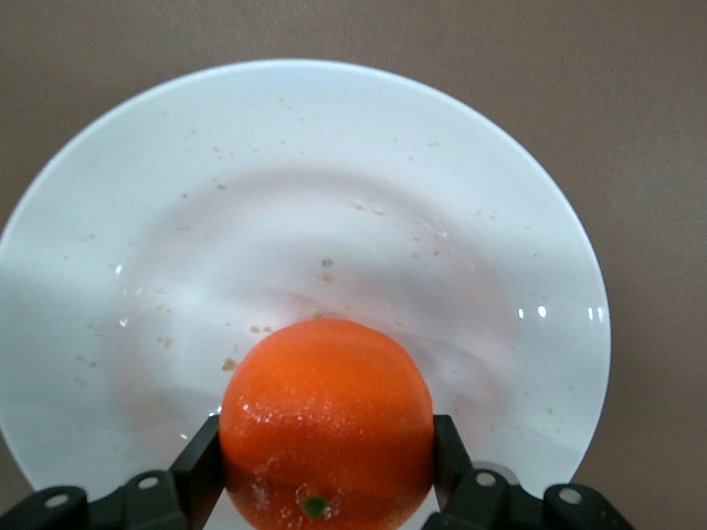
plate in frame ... yes
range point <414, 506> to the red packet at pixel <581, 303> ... no red packet in this image
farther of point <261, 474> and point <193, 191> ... point <193, 191>
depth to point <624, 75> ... 16cm
